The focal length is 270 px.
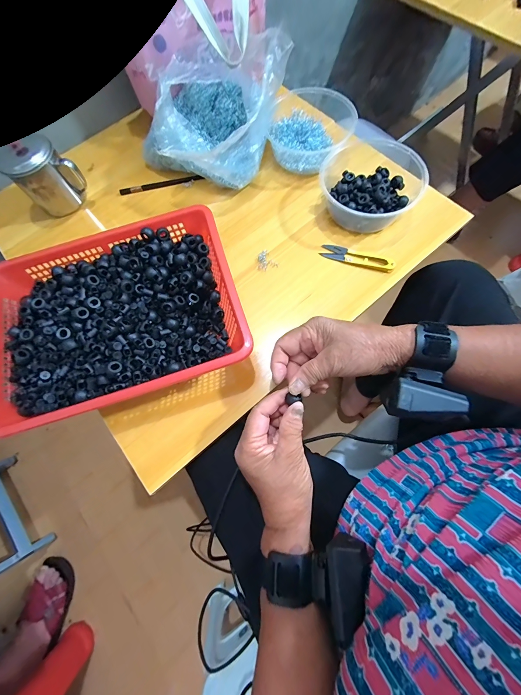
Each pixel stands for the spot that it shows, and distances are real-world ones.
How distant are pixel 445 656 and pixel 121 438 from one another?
344mm

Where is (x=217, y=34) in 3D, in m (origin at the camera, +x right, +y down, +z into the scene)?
(-0.057, -0.417, 0.367)

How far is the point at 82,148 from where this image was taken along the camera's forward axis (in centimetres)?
51.8

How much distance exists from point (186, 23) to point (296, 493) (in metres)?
0.638

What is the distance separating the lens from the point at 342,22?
0.679 m

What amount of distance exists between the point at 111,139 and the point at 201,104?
191 mm

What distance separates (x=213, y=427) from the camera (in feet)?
1.142

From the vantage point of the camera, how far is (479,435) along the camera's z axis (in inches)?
11.78

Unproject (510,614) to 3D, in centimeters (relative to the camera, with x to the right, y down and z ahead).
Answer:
(13.4, 14.3, 14.7)

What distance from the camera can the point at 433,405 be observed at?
24.8cm

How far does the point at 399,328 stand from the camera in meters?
0.265

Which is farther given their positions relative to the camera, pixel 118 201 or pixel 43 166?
pixel 118 201

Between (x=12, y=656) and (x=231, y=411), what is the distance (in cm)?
78.1

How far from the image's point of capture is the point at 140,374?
12.25 inches

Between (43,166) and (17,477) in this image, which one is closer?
(43,166)

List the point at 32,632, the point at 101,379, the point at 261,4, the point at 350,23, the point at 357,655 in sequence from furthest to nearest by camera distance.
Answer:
the point at 350,23
the point at 32,632
the point at 261,4
the point at 101,379
the point at 357,655

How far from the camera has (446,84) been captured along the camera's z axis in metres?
1.090

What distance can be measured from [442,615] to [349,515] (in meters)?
0.140

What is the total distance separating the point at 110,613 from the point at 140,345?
80.9 centimetres

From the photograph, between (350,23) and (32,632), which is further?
(350,23)

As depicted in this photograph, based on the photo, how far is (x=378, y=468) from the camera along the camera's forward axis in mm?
320

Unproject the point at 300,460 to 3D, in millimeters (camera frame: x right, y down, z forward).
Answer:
(39, 109, 265)

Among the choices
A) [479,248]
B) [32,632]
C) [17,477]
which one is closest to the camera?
[32,632]
